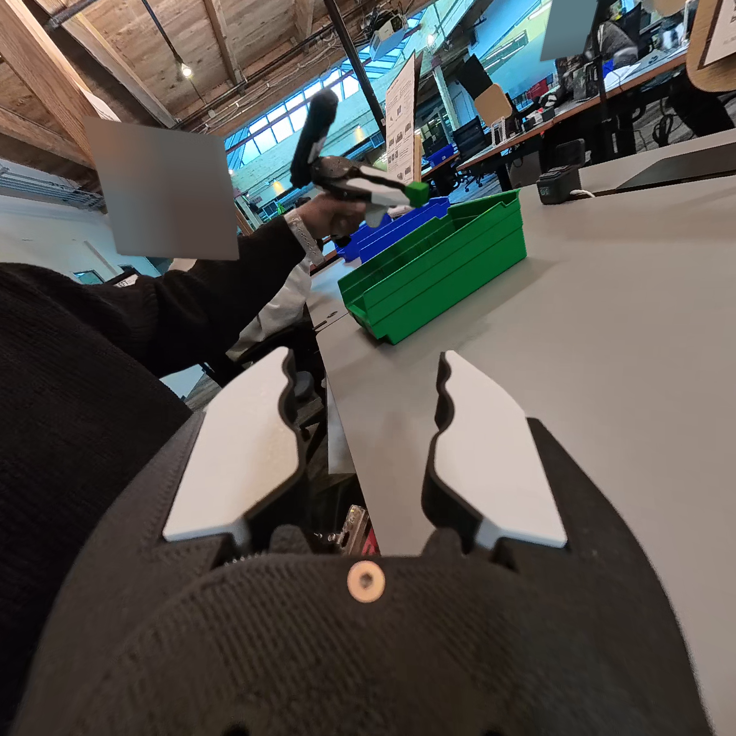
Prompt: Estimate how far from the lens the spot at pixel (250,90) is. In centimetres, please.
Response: 493.4 centimetres

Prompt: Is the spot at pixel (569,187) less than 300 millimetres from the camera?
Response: no

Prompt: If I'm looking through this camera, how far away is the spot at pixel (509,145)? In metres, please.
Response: 2.189 metres

